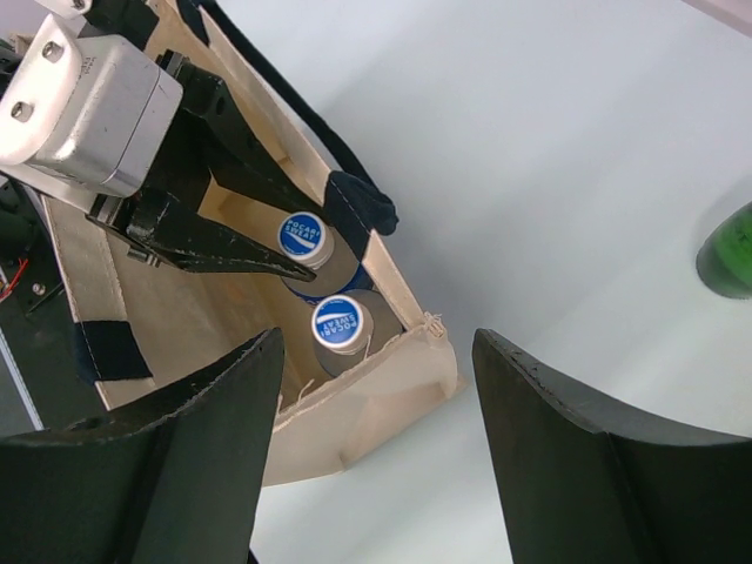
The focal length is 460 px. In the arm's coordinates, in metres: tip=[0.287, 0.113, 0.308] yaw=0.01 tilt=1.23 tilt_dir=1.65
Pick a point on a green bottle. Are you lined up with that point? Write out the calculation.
Green bottle: at (724, 257)
Spot straight below the gripper: (402, 365)
Offset right in the picture ≈ 0.235 m
Offset up in the picture ≈ 0.105 m
Picture right, in the arm's axes = (cos(yaw), sin(yaw)) = (cos(0.01), sin(0.01)) = (1.000, 0.010)
Picture up, in the arm's axes = (-sin(yaw), cos(yaw)) = (-0.010, 1.000)
Move = offset right · picture right + offset up · picture up = 0.235 · (1.000, 0.010) + 0.105 · (-0.010, 1.000) = (0.234, 0.107) m
Target = tip + move = (0.287, 0.113) + (0.234, 0.107) = (0.521, 0.220) m
Length of the move = √(0.234² + 0.107²) = 0.257 m
Lined up (within 0.02 m)? 0.257 ≥ 0.02, so no
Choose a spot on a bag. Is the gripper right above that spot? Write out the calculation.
Bag: at (173, 320)
Spot straight below the gripper: (402, 365)
Offset right in the picture ≈ -0.148 m
Offset up in the picture ≈ 0.039 m
Picture right, in the arm's axes = (cos(yaw), sin(yaw)) = (cos(0.01), sin(0.01)) = (1.000, 0.010)
Picture up, in the arm's axes = (-sin(yaw), cos(yaw)) = (-0.010, 1.000)
Move = offset right · picture right + offset up · picture up = -0.148 · (1.000, 0.010) + 0.039 · (-0.010, 1.000) = (-0.148, 0.038) m
Target = tip + move = (0.287, 0.113) + (-0.148, 0.038) = (0.139, 0.151) m
Length of the move = √((-0.148)² + 0.038²) = 0.153 m
Lined up (within 0.02 m)? 0.153 ≥ 0.02, so no
